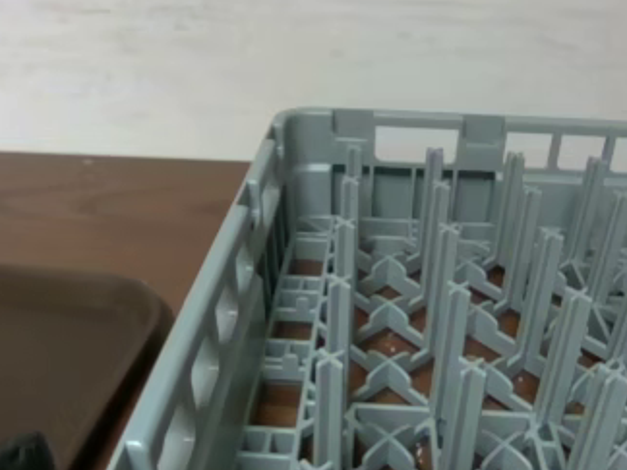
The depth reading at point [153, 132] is 62 cm.
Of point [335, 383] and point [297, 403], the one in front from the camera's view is point [335, 383].
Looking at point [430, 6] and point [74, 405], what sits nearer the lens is point [74, 405].
